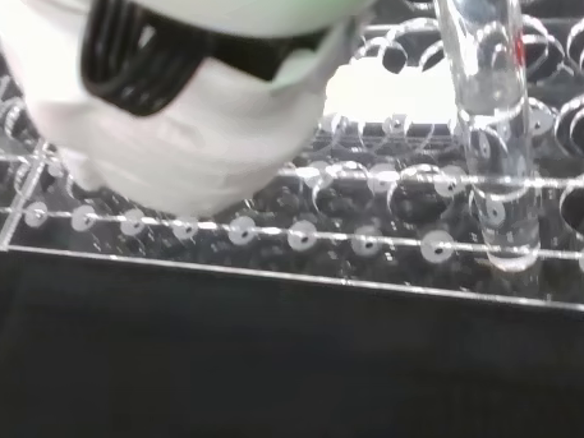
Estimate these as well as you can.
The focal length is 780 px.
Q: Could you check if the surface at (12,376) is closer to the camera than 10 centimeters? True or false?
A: False
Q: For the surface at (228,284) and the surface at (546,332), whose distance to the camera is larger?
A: Of the surface at (228,284) and the surface at (546,332), the more remote from the camera is the surface at (228,284).
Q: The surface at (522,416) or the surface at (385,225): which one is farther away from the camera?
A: Seen from the camera, of the surface at (522,416) and the surface at (385,225) the further one is the surface at (385,225).
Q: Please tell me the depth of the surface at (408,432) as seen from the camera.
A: Seen from the camera, the surface at (408,432) lies at a depth of 22.9 centimeters.
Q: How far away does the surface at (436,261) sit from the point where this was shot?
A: In this image, the depth of the surface at (436,261) is roughly 25.4 centimeters.
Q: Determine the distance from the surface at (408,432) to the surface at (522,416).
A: Between the surface at (408,432) and the surface at (522,416), the distance is 3.2 centimeters.
